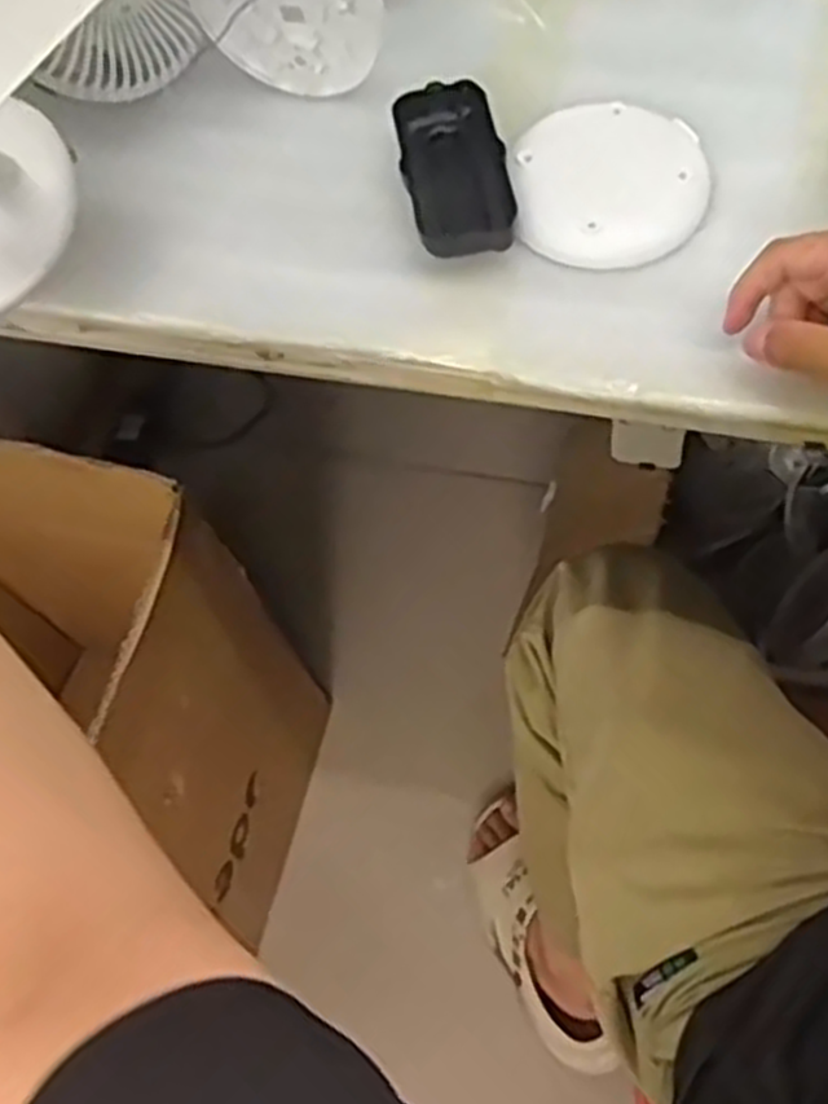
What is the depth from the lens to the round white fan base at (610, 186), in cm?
54.2
